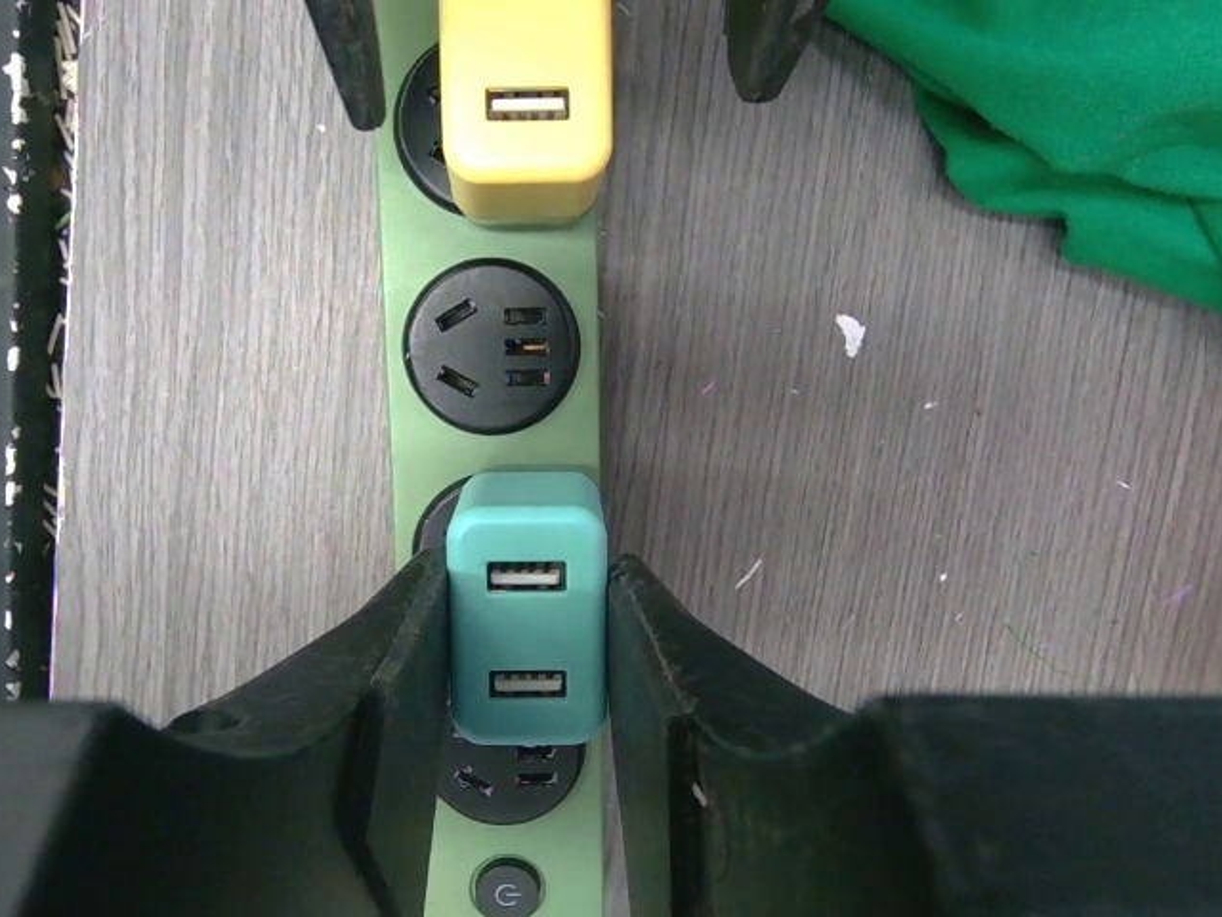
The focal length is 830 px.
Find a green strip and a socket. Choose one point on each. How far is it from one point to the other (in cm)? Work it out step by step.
Green strip: at (430, 239), depth ~ 16.9 cm
Socket: at (493, 335), depth ~ 16.9 cm
Offset in the image plane ~ 2.3 cm
Depth offset = 16.9 - 16.9 = 0.0 cm
Distance = sqrt(offset in the image plane**2 + depth offset**2) = sqrt(2.3**2 + 0.0**2) = 2.3 cm
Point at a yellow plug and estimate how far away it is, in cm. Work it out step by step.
Position in the image: (526, 48)
Edge pixels: (442, 110), (611, 110)
Span in pixels = 611 - 442 = 169 px
Physical span ~ 2.5 cm
Depth = focal length * physical span / span in pixels = 830 * 2.5 / 169 = 12.3 cm
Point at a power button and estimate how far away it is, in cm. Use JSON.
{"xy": [508, 879], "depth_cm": 18.8}
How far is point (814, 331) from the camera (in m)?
0.202
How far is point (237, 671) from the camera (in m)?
0.213
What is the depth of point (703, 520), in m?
0.209
